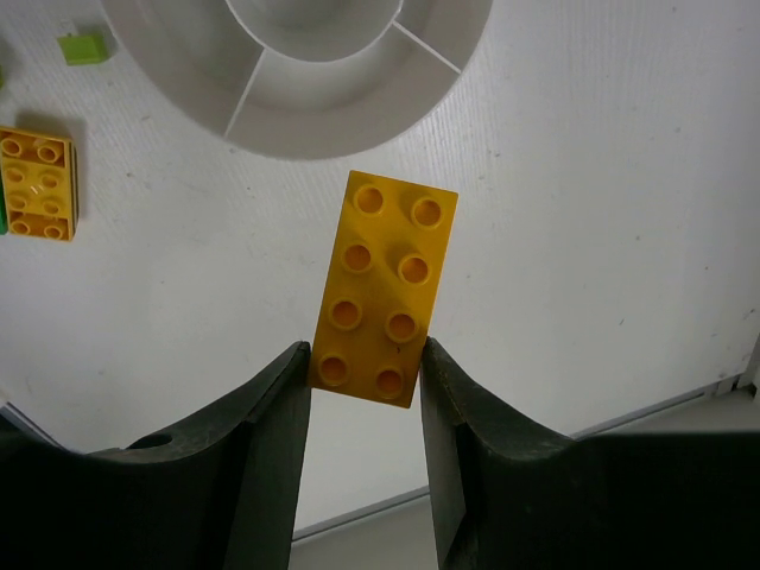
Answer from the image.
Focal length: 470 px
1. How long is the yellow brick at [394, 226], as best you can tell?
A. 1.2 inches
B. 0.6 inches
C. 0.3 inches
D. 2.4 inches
D
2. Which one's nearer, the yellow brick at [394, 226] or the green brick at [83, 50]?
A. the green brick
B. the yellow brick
B
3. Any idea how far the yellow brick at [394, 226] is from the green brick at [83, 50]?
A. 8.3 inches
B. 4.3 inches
A
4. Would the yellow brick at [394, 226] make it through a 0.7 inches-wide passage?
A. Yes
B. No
B
